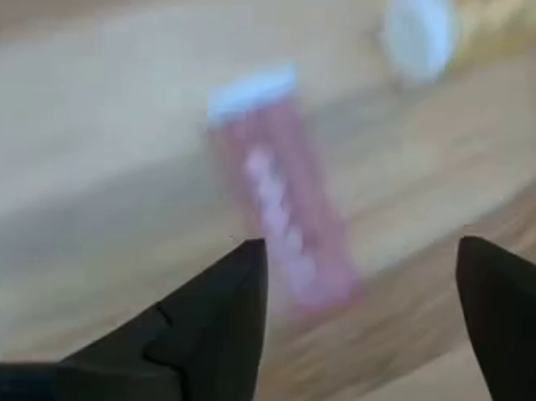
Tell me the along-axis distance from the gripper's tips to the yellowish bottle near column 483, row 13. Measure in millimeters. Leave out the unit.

85

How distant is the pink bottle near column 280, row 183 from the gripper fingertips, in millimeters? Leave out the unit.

51

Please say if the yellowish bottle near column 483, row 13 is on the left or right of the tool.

right

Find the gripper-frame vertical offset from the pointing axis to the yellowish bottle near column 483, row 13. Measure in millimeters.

46 up

